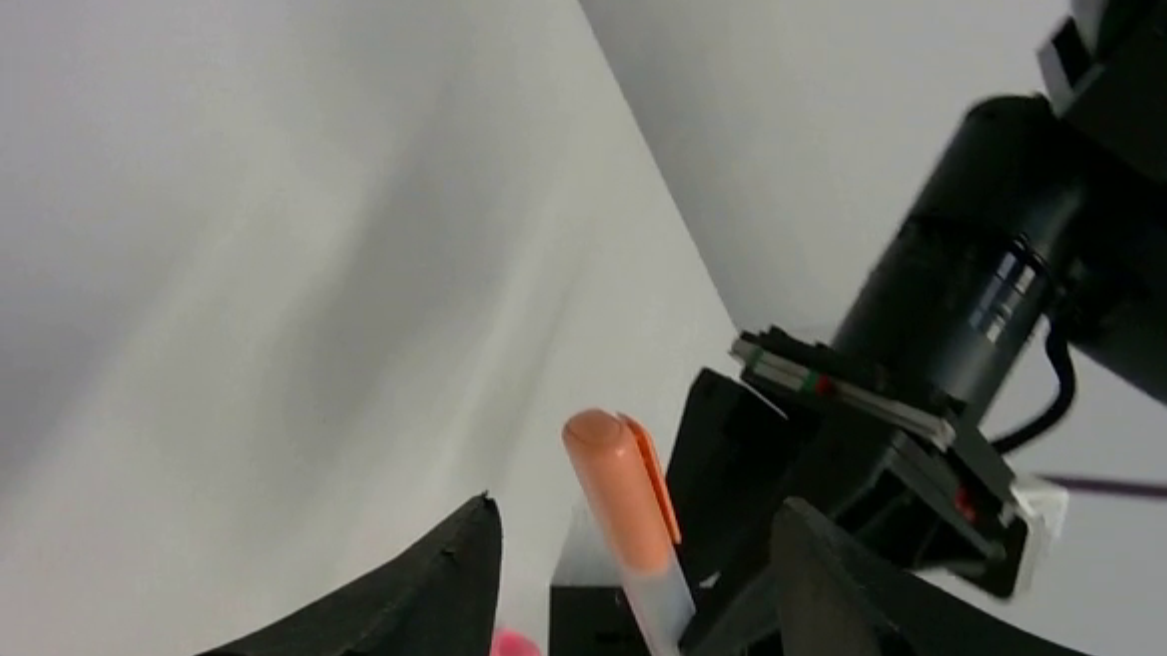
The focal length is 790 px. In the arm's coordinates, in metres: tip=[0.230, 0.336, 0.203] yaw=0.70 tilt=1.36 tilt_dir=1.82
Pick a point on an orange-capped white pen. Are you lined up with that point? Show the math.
Orange-capped white pen: pixel (610, 449)
Spot straight below the gripper: (1, 550)
Gap right in the picture ≈ 0.028 m
Gap up in the picture ≈ 0.021 m
Picture right, in the arm's axes = (cos(yaw), sin(yaw)) = (cos(0.70), sin(0.70)) = (0.765, 0.644)
Picture up, in the arm's axes = (-sin(yaw), cos(yaw)) = (-0.644, 0.765)
Move = gap right × picture right + gap up × picture up = 0.028 × (0.765, 0.644) + 0.021 × (-0.644, 0.765) = (0.008, 0.034) m
New position = tip + move = (0.230, 0.336) + (0.008, 0.034) = (0.238, 0.370) m
Length of the move = √(0.008² + 0.034²) = 0.035 m
Lined up (within 0.02 m)? 0.035 ≥ 0.02, so no
